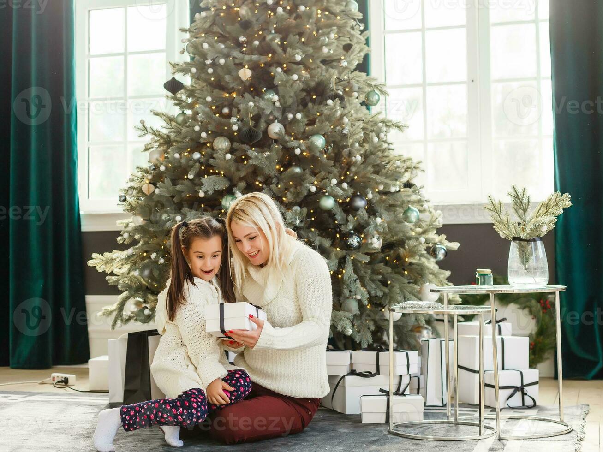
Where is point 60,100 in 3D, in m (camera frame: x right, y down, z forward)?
(-1.49, -0.77, 4.14)

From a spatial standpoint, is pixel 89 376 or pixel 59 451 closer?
pixel 59 451

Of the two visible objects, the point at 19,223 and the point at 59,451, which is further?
the point at 19,223

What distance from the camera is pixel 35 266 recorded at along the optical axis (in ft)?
13.3

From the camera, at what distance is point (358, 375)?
2706 millimetres

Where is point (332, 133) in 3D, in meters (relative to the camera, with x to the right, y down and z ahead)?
(0.14, -0.41, 2.92)

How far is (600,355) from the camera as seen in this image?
342 centimetres

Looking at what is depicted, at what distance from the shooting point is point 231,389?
2194mm

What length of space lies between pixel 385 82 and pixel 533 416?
2.11 meters

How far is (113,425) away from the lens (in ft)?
6.85

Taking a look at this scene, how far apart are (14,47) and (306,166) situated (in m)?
2.34

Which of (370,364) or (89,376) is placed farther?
(89,376)

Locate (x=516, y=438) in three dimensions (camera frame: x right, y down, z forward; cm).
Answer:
(73, 72, 224)

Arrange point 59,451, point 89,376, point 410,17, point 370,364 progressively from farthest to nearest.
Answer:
point 410,17 > point 89,376 > point 370,364 > point 59,451

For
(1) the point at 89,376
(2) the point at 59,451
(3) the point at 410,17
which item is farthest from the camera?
(3) the point at 410,17

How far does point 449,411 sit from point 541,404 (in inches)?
24.4

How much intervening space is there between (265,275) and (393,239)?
84 cm

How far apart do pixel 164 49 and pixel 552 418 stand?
3.12m

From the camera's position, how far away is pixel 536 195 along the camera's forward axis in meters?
3.74

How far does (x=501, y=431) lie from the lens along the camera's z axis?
2.35 meters

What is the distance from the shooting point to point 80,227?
4.15m

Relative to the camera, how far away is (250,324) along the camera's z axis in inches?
82.2

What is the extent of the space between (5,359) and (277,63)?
262cm
